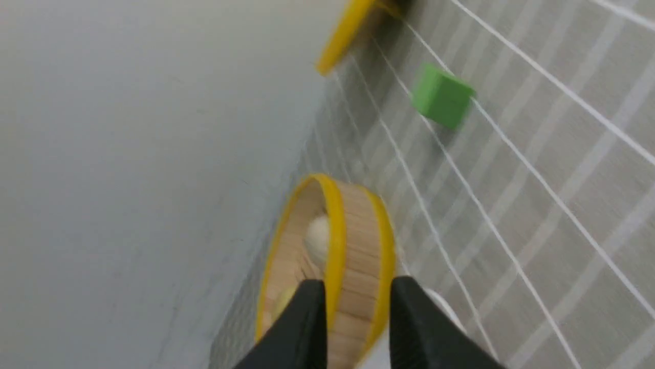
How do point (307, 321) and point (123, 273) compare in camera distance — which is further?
point (123, 273)

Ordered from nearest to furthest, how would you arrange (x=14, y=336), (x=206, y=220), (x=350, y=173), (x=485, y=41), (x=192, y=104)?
(x=485, y=41) < (x=350, y=173) < (x=192, y=104) < (x=206, y=220) < (x=14, y=336)

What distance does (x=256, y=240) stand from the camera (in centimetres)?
102.1

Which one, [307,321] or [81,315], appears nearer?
[307,321]

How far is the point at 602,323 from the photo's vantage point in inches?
9.62

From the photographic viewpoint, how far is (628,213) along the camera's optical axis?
0.243m

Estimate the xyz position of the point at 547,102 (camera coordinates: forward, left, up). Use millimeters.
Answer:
(310, -139, 60)

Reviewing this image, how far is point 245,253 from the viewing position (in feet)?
3.416

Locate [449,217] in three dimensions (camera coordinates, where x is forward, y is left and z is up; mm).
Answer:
(387, -93, -20)

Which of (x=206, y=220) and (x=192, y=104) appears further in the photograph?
(x=206, y=220)

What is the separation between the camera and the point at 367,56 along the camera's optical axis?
2.154 ft

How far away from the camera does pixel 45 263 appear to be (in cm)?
98.3

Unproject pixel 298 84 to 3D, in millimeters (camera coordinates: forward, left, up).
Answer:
(831, 70, 194)

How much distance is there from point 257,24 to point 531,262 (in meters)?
0.622

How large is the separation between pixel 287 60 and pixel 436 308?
2.492 feet

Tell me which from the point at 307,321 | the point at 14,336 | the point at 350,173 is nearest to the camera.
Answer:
the point at 307,321

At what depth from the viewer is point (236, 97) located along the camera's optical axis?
32.74 inches

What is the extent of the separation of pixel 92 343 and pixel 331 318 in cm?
96.4

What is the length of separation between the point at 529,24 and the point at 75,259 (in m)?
0.985

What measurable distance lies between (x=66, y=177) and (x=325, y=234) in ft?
2.115

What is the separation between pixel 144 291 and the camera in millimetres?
1067

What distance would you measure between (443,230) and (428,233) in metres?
0.022

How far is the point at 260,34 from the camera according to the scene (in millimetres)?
775
